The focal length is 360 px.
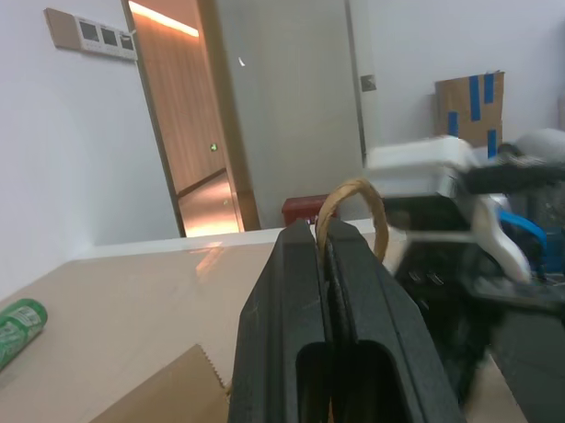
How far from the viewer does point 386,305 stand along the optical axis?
6.4cm

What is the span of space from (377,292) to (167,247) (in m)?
0.812

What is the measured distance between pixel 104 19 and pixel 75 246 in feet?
2.102

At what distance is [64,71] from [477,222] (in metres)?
0.996

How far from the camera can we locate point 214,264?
69.0 centimetres

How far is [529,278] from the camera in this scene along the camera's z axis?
0.174 metres

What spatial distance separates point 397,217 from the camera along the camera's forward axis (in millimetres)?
172

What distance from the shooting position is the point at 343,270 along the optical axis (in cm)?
6.9

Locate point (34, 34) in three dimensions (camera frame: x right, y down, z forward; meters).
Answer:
(-0.560, -0.401, 0.809)

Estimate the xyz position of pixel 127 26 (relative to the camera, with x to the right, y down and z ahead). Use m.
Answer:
(-0.477, -0.572, 1.105)

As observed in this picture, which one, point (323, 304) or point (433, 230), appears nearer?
point (323, 304)

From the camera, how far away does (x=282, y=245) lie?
0.078 m

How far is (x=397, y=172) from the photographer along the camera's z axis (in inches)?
6.36

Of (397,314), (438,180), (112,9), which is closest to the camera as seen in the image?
(397,314)

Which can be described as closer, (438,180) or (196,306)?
(438,180)

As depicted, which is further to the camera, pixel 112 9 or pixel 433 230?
pixel 112 9

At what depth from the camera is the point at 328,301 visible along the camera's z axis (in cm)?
6.8

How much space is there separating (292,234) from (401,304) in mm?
29

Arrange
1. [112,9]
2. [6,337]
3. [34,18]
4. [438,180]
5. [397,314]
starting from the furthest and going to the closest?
[112,9], [34,18], [6,337], [438,180], [397,314]

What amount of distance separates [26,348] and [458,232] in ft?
1.866

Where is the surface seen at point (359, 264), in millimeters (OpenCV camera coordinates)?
(15, 10, 71)

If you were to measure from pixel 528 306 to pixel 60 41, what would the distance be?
41.39 inches

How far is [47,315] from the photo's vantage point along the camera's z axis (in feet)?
1.724
